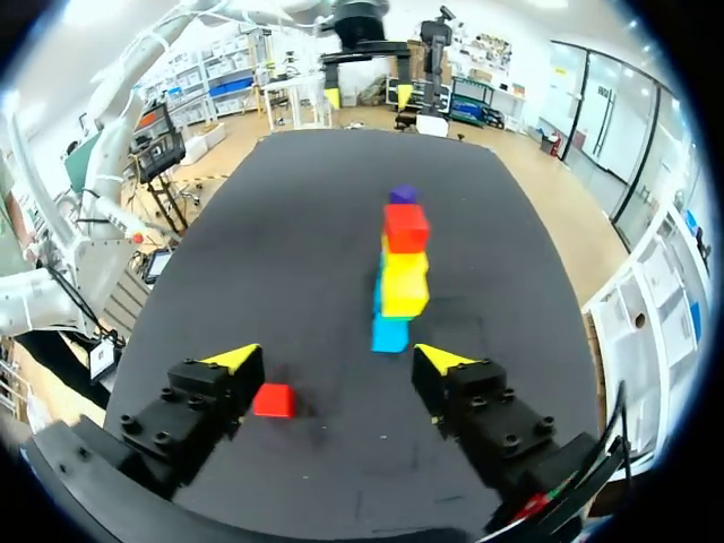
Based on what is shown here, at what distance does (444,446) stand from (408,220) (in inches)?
8.39

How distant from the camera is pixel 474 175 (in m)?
0.451

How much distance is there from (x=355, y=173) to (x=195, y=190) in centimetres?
207.6

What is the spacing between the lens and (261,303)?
270mm

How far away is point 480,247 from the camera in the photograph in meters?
0.320

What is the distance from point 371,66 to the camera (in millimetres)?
2806

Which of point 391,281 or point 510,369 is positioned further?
point 510,369

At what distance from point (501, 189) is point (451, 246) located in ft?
0.822

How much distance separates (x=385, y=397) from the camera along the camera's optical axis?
201mm

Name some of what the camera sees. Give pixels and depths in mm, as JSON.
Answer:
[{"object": "loose red cube", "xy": [273, 398], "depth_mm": 175}, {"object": "purple cube", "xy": [404, 196], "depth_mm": 353}]

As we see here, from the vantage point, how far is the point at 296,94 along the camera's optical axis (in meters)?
2.250

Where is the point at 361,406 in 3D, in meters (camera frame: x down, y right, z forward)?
(0.135, 0.014, 0.197)

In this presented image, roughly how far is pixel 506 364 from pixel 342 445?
0.195 meters

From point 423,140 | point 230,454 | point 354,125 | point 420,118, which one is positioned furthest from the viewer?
point 354,125

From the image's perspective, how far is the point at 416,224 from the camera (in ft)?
0.585

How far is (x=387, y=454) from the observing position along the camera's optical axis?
0.541 feet

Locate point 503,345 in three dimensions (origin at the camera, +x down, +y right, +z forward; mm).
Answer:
(95, 183, 224)

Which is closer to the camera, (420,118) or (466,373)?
(466,373)
